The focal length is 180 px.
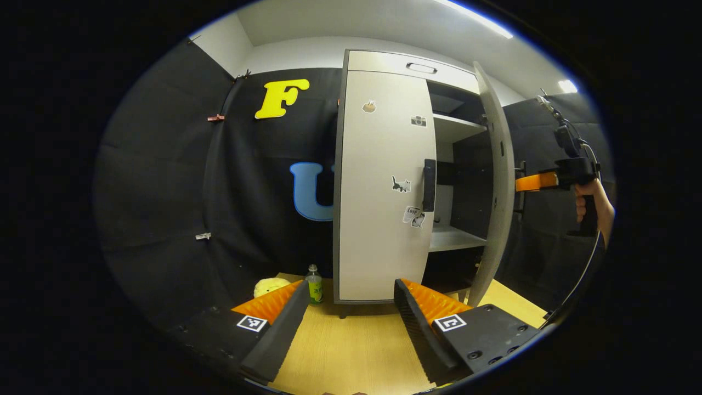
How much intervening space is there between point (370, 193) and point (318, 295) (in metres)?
0.517

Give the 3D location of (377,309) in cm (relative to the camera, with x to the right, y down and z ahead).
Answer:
(11.3, 50.8, 58.0)

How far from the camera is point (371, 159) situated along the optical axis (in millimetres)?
428

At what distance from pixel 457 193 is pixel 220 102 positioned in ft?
4.519

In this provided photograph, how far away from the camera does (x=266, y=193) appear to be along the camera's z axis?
31.70 inches

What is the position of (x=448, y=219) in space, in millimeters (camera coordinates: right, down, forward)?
(467, 103, 735)

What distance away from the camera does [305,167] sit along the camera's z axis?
2.636ft

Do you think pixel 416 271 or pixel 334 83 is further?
pixel 334 83

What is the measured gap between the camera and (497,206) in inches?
16.43

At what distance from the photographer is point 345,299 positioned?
48.1 cm

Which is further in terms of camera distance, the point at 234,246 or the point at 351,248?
the point at 234,246

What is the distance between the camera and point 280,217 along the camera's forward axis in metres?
0.820

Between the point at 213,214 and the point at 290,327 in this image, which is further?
the point at 213,214

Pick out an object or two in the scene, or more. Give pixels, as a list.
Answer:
- shoe cabinet (384, 60)
- worktop (351, 351)

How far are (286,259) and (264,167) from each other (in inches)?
21.91

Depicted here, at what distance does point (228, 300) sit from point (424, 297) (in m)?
1.154

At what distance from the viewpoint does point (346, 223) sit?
0.444 meters

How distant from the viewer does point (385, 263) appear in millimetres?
458
